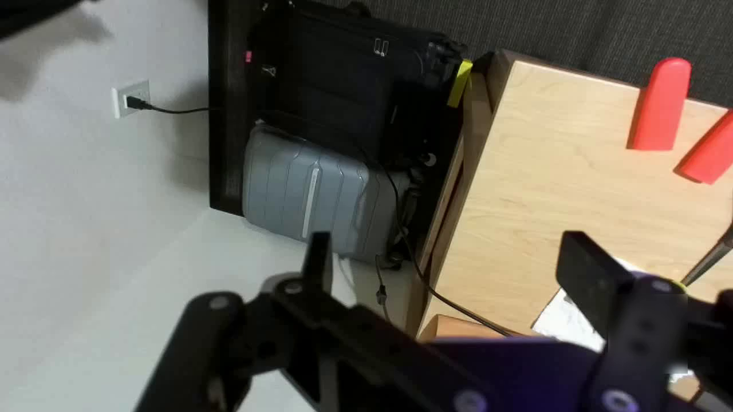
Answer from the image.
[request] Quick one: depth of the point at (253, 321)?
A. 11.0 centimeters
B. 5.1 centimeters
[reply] A
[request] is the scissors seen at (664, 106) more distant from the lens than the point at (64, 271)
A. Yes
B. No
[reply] B
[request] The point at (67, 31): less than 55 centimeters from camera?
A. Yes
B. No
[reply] B
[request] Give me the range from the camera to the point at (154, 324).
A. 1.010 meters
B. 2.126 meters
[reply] A
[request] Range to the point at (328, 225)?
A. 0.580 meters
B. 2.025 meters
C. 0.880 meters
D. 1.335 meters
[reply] D
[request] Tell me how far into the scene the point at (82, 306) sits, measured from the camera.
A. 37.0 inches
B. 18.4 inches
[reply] A
